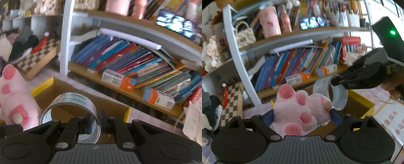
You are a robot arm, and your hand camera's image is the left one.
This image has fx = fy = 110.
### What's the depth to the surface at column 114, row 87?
It's about 477 mm away.

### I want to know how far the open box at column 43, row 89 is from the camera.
Close to 280 mm.

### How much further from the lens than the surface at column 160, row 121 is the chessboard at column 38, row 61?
Something like 66 mm.

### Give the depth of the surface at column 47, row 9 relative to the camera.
The camera is 415 mm from the surface at column 47, row 9.

